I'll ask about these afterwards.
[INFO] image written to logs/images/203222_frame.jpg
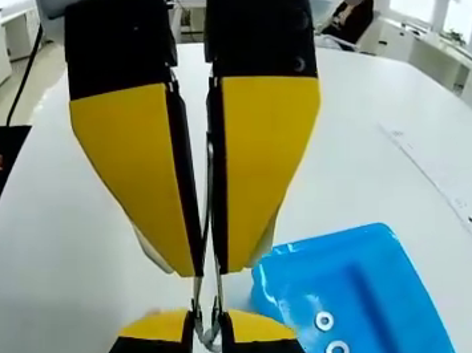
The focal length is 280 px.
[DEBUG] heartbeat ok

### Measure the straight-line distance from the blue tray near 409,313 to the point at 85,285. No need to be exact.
Roughly 26 cm in a straight line.

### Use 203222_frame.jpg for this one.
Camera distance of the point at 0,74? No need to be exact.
Somewhere near 222 cm.

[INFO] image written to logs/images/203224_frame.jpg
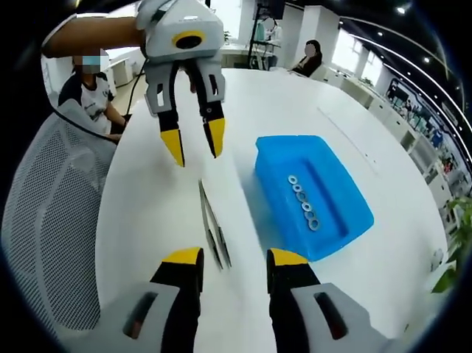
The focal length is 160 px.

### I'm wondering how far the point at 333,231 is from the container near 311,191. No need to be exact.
~7 cm

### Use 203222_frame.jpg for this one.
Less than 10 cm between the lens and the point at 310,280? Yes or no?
no

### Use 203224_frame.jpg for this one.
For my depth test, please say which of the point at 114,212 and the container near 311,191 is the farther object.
The container near 311,191 is farther.

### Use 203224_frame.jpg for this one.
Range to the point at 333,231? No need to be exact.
18 cm from the camera.

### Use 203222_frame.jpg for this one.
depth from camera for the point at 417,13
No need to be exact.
It's 352 cm away.

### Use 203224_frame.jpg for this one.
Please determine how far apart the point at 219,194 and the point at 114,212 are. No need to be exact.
Just about 16 cm.

